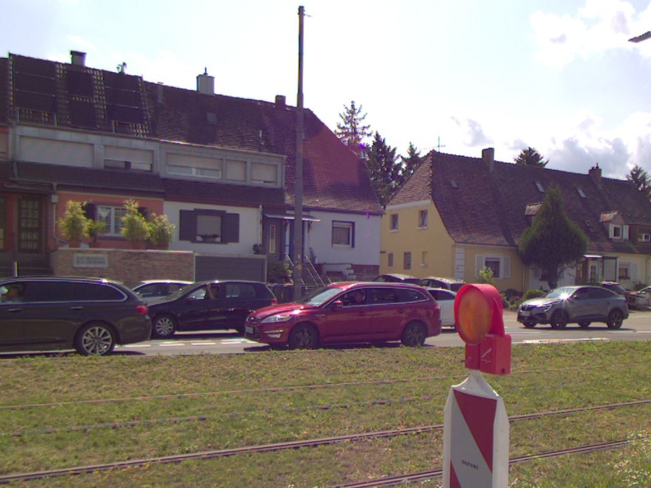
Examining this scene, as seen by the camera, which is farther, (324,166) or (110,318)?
(324,166)

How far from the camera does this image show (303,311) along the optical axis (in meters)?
13.8

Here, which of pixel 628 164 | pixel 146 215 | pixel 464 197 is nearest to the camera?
pixel 146 215

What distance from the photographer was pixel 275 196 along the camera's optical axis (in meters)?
32.3

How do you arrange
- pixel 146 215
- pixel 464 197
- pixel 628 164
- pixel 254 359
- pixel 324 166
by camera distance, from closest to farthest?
pixel 254 359, pixel 146 215, pixel 324 166, pixel 464 197, pixel 628 164

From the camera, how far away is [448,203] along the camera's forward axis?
3922 centimetres

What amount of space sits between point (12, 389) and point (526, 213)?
3759cm

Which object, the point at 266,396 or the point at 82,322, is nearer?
the point at 266,396

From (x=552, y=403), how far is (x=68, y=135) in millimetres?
25849

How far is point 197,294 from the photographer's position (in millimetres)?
18577

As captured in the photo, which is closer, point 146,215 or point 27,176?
point 27,176

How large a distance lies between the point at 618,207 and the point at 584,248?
302 inches

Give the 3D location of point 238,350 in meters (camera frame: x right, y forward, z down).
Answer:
(-1.61, 12.04, 1.91)

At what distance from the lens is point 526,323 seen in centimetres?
2134

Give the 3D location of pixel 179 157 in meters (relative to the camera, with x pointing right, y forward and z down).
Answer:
(-6.85, 31.38, -3.88)

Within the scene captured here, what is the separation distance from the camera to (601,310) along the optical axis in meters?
23.2

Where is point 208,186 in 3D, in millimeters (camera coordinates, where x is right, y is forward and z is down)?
(-5484, 31350, -2627)

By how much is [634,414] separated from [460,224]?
3112cm

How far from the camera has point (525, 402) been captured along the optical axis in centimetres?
838

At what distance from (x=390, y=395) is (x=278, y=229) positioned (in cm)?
2430

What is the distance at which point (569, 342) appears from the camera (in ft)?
49.7

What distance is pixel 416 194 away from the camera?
40254mm

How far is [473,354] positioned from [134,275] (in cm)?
2336
